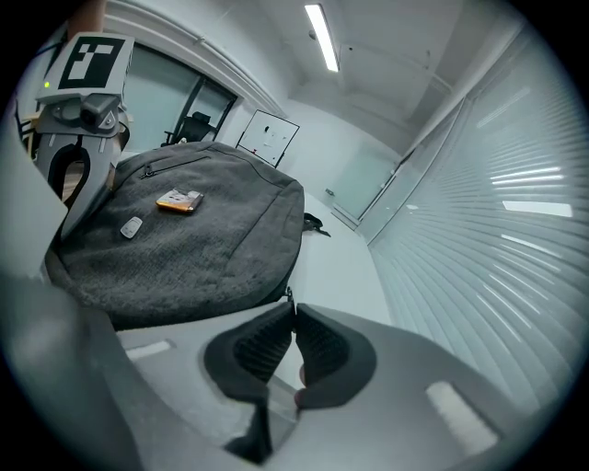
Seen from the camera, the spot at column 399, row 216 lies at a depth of 69.8 centimeters.
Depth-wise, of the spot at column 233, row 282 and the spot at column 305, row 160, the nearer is the spot at column 233, row 282.
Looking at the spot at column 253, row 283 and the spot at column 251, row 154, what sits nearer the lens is the spot at column 253, row 283.
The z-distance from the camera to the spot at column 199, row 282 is 8.9 centimeters.
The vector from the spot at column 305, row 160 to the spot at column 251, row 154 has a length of 120.7 centimeters.
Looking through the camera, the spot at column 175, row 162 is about 18.1 centimeters away.
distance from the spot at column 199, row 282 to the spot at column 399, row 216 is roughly 92.4 centimeters
